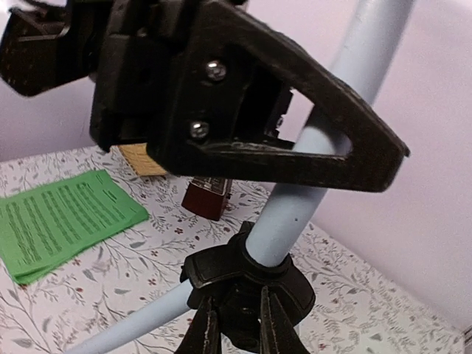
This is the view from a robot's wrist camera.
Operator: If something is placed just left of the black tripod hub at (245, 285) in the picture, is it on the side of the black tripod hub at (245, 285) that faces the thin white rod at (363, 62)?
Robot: No.
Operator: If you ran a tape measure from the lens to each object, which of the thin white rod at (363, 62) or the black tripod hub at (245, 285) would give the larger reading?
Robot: The black tripod hub.
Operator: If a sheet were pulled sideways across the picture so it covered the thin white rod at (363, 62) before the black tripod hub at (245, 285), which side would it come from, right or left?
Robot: Right.
